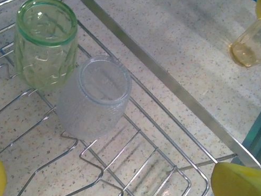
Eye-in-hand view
Tell me how far into the scene the green-tinted cup seen at column 46, row 42 sits, measured from the camera. I need it in inches.
7.1
Please give the horizontal and the vertical move that line up the jaws with the dish rack seen at column 147, row 58. I need it in inches. Positive means right and up.
[+1.5, +0.7]
what's the in-plane offset to the green-tinted cup seen at column 46, row 42 from the tool tip's line
I need it in inches. Positive means right and up.
[-2.1, +1.3]
